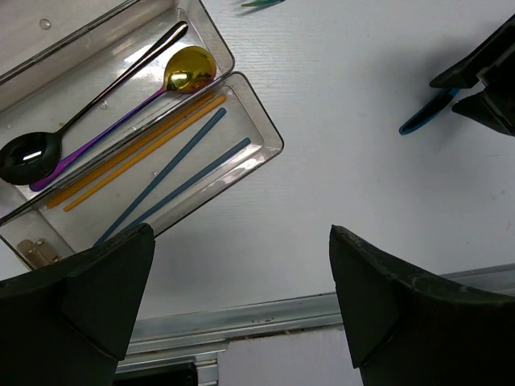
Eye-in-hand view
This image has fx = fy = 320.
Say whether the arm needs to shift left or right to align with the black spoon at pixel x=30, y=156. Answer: Going by the photo, left.
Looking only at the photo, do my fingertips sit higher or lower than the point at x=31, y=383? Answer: The fingertips are higher in the photo.
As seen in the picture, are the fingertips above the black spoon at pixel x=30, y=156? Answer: No.
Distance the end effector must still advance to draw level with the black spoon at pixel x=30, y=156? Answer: Roughly 11.0 cm ahead of the tips.
